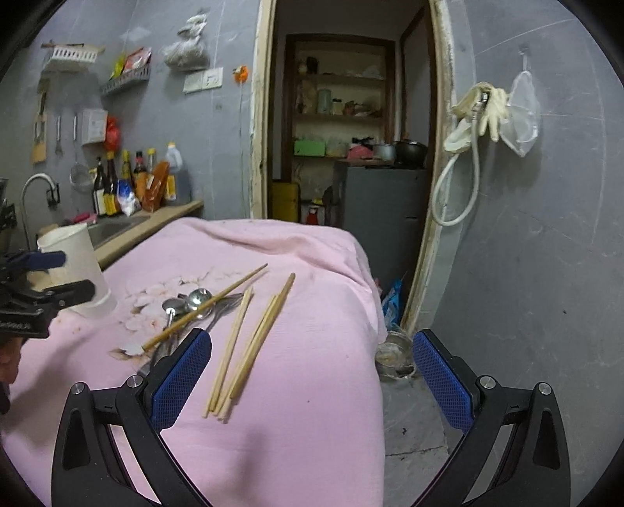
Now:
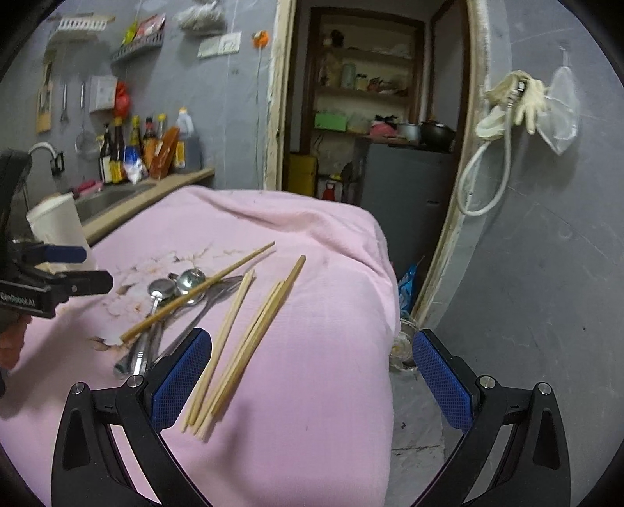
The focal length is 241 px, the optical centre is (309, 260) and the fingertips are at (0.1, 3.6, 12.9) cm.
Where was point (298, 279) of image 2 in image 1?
[290, 292]
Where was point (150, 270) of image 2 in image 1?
[159, 293]
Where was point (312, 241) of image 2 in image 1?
[299, 261]
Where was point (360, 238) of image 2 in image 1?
[341, 255]
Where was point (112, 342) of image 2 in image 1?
[134, 352]
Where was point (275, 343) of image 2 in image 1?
[276, 343]
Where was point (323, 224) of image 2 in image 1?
[308, 245]
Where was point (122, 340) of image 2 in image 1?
[143, 350]
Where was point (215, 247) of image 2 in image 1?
[216, 271]
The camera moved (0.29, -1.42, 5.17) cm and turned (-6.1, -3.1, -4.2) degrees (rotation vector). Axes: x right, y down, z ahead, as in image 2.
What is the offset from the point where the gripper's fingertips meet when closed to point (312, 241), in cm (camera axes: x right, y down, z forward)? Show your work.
In image 1: (299, 261)
Lens distortion: small
With the camera's turn undone = (299, 261) rotated by (6.1, 3.1, 4.2) degrees = (313, 235)
Disparity in y = 235 − 241 = -6 px, too small to triangulate
Depth ≈ 35.7 cm
Right of the camera = (x − centre x) × depth / focal length = (312 − 309) × 35.7 / 241 = 0.4 cm
Down from the camera = (y − centre y) × depth / focal length = (241 − 260) × 35.7 / 241 = -2.8 cm
From the fingertips = (right, down, depth) − fingertips = (0.4, -2.8, 35.7) − (0.1, 3.6, 12.9) = (0.3, -6.4, 22.8) cm
Between the fingers? no
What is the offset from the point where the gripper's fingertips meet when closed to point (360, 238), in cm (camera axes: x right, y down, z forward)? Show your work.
In image 1: (341, 255)
Lens distortion: small
With the camera's turn undone = (341, 255) rotated by (6.1, 3.1, 4.2) degrees = (356, 232)
Disparity in y = 232 − 238 = -6 px, too small to triangulate
Depth ≈ 33.0 cm
Right of the camera = (x − centre x) × depth / focal length = (360 − 309) × 33.0 / 241 = 7.0 cm
Down from the camera = (y − centre y) × depth / focal length = (238 − 260) × 33.0 / 241 = -3.0 cm
From the fingertips = (right, down, depth) − fingertips = (7.0, -3.0, 33.0) − (0.1, 3.6, 12.9) = (6.9, -6.6, 20.1) cm
Between the fingers? no
